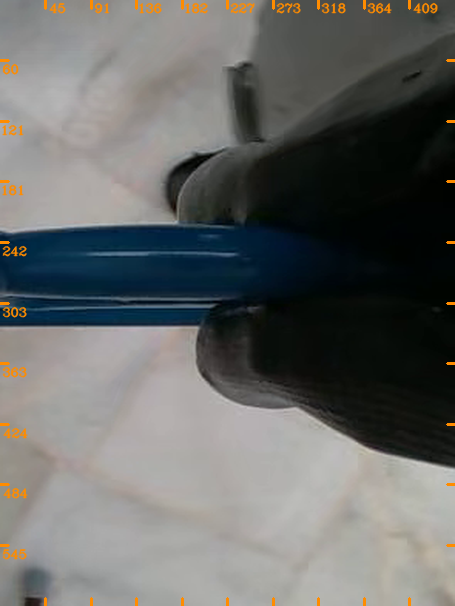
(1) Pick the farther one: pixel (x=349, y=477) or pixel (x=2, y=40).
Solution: Pixel (x=349, y=477) is further away.
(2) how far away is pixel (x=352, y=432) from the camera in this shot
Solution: Approximately 0.063 m.
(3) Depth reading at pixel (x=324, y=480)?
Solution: Approximately 0.689 m.
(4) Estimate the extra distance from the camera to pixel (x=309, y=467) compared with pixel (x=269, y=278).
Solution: About 0.615 m further away.
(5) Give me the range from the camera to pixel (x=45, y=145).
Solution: About 0.610 m from the camera.
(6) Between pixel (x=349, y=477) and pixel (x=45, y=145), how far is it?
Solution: Just about 0.472 m.
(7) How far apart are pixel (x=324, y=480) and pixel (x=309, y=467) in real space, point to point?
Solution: About 0.023 m.
